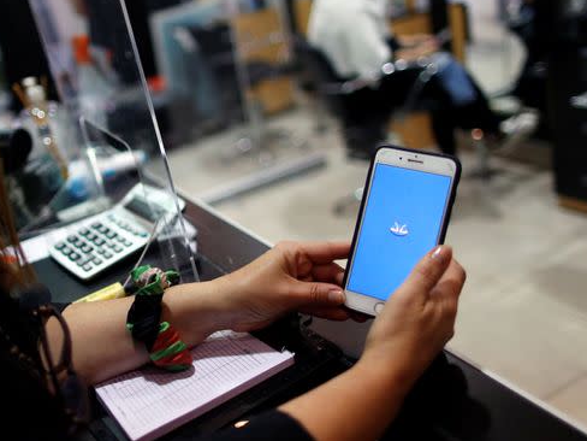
For this image, determine the depth of the lined paper. Answer in metres. A rough figure will do. Number only.
0.73
I'd like to know the width of the smartphone @ (x=398, y=222). Answer in metres. A rough figure will do. Number only.
0.08
Range to the hair scrunchie @ (x=152, y=321) in metres? A rough figure will do. Number only.
0.76
What is the length of the smartphone @ (x=398, y=222) at its widest or tallest, whichever is longer in metres? A rough figure will do. Number only.
0.15
Distance of the calculator @ (x=111, y=234) relative to the lined paper @ (x=190, y=387) in metres? A rough figure will do. Number only.
0.34
